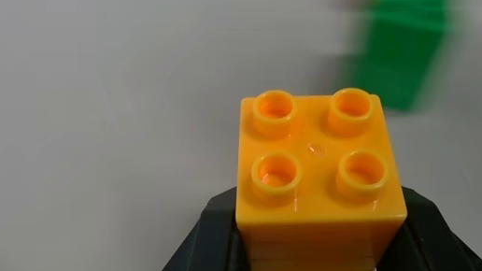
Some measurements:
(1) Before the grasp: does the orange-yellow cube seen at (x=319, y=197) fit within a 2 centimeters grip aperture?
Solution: no
